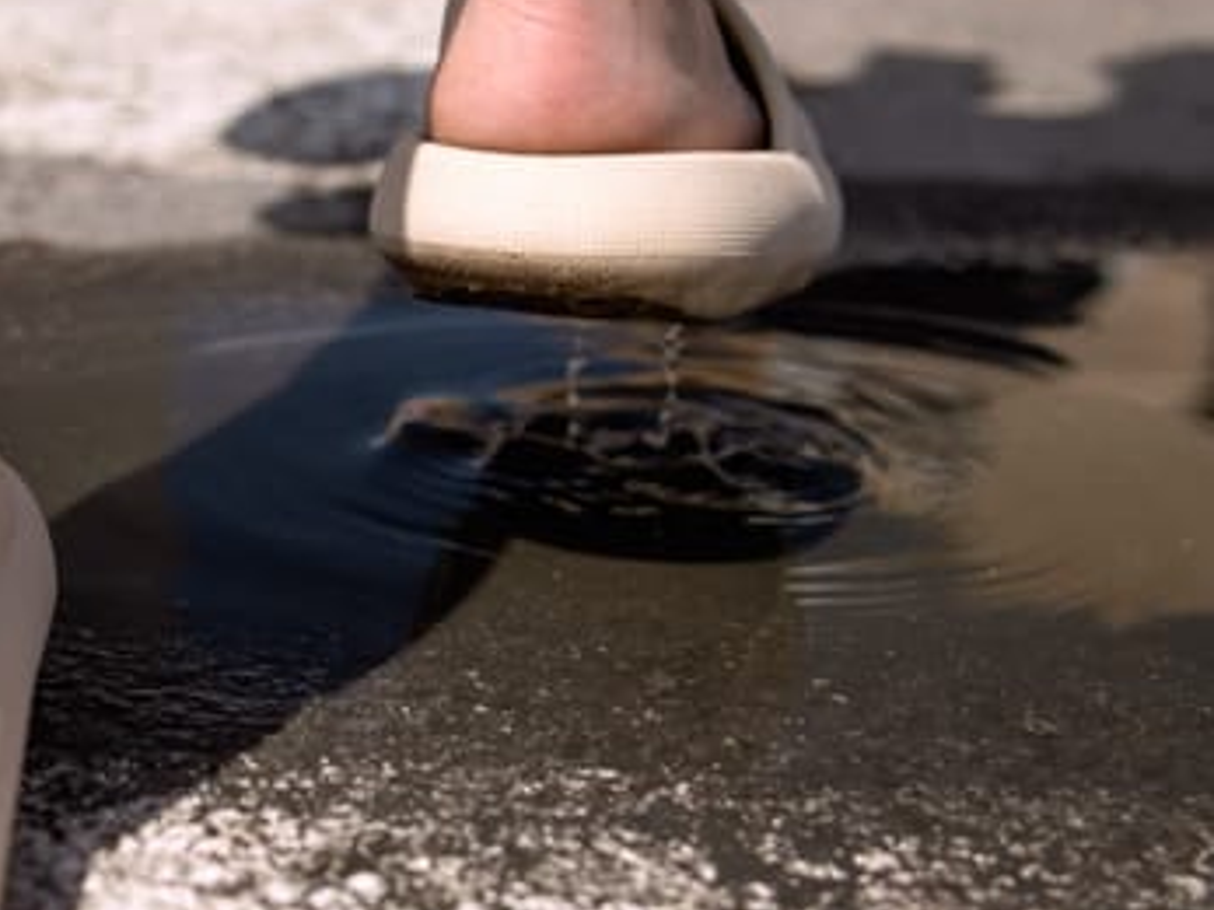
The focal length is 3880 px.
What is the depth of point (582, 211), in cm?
82.9
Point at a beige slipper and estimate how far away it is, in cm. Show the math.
Pixel: (620, 215)
Endpoints: (376, 239), (837, 194)
Span in the image = sqrt((837 - 376)^2 + (239 - 194)^2) = 463 px
Physical span ≈ 10.0 cm
Depth = focal length * physical span / span in the image = 3880 * 10.0 / 463 = 83.8 cm
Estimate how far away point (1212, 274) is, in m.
1.10
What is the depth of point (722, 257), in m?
0.84
